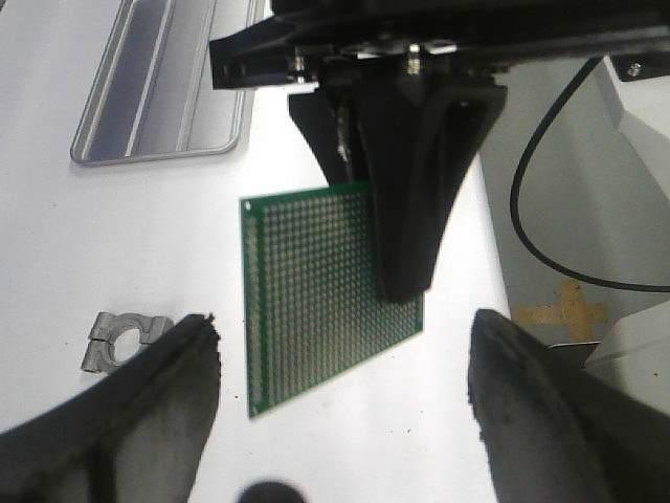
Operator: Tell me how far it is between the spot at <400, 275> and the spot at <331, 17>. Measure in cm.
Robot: Around 8.0 centimeters.
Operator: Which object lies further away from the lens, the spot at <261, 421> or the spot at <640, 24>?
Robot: The spot at <261, 421>.
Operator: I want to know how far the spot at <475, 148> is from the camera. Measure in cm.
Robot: Around 16.5 centimeters.
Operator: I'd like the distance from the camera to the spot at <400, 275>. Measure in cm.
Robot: Around 16.6 centimeters.
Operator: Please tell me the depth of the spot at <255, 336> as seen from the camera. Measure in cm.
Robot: Around 14.0 centimeters.
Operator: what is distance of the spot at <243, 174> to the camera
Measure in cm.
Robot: Around 40.3 centimeters.
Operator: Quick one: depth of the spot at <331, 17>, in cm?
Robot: Around 13.6 centimeters.
